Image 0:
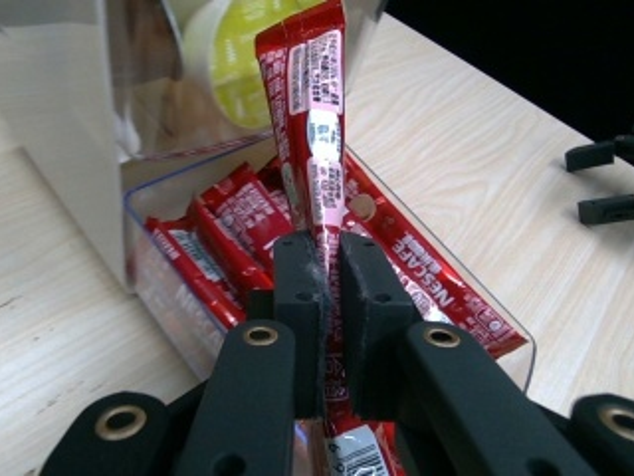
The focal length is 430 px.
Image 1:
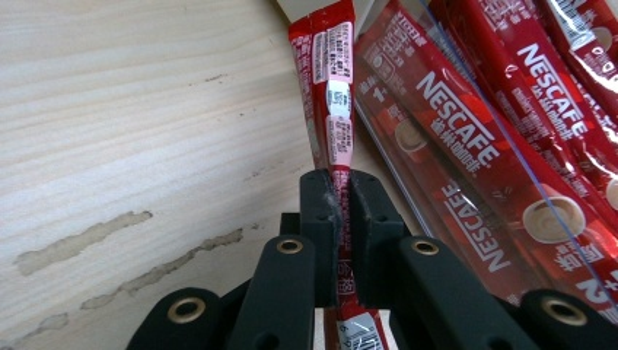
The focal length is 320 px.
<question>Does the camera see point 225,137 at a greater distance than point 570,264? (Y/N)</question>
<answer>Y.</answer>
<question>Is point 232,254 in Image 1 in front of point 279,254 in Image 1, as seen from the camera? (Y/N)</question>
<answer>N.</answer>
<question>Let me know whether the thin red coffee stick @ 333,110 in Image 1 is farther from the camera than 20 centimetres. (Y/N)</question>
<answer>N.</answer>
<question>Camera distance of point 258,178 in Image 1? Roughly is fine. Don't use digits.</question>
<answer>Fifteen centimetres.</answer>
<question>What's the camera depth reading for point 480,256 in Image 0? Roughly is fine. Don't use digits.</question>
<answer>Thirty-three centimetres.</answer>
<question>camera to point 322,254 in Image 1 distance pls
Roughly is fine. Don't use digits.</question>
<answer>Eight centimetres.</answer>
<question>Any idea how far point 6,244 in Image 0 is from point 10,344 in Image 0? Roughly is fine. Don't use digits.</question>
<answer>Six centimetres.</answer>
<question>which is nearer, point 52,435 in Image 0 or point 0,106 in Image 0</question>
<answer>Point 52,435 in Image 0.</answer>
